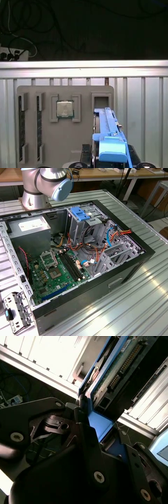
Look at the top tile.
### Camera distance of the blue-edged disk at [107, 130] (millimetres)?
167

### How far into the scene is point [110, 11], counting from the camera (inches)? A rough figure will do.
48

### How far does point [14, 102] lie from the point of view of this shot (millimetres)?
430

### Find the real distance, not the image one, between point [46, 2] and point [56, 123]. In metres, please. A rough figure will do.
1.04

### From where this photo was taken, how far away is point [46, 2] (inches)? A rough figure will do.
49

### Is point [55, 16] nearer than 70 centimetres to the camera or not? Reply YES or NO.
NO

